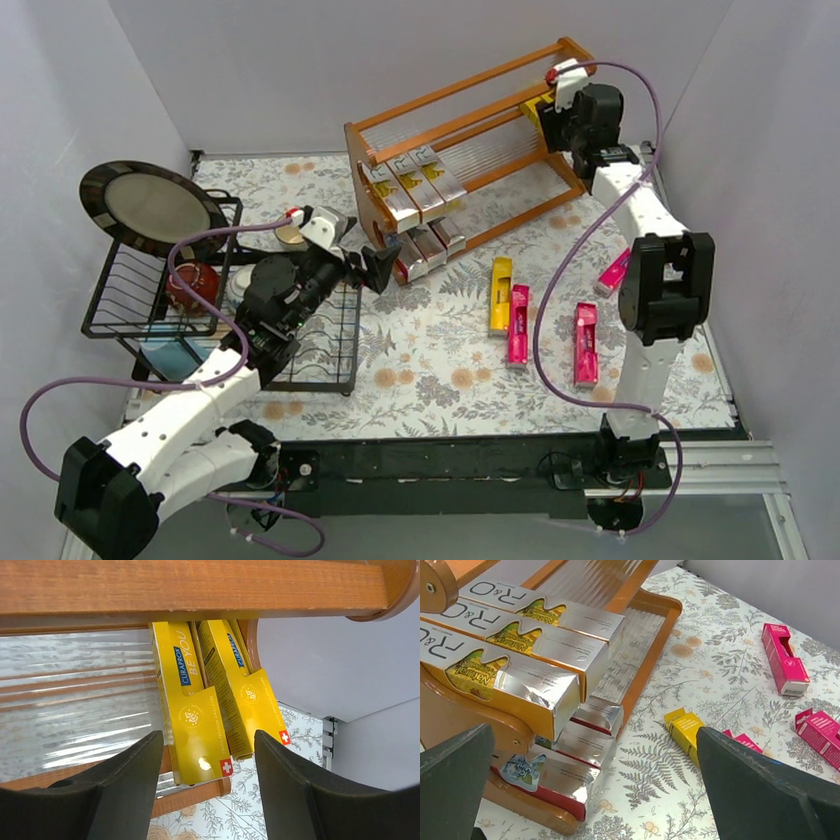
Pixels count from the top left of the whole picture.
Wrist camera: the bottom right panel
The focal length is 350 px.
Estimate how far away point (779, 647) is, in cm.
59.9
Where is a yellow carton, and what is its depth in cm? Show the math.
Position in the image: (686, 728)
Edges: (678, 744), (702, 722)
Apparent span = √((702 − 678)² + (744 − 722)²) = 33 px
Actual span ≈ 4.5 cm
Depth = focal length × actual span ÷ apparent span = 350 × 4.5 ÷ 33 = 47.7 cm
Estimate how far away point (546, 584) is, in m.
0.506
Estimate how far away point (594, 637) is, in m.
0.330
